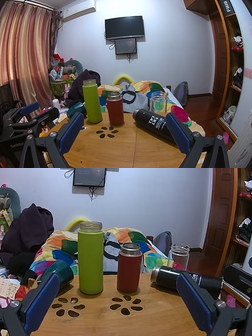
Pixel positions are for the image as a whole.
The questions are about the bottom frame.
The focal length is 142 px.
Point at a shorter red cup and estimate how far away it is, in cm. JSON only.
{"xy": [129, 267], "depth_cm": 34.4}
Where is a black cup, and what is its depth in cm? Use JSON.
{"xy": [167, 277], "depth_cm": 36.1}
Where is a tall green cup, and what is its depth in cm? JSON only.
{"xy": [90, 258], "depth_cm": 32.3}
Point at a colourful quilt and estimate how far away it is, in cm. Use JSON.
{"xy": [63, 245], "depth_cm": 84.8}
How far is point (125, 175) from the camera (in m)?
1.80
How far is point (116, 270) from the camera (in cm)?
57.0
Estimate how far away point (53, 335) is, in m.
0.19
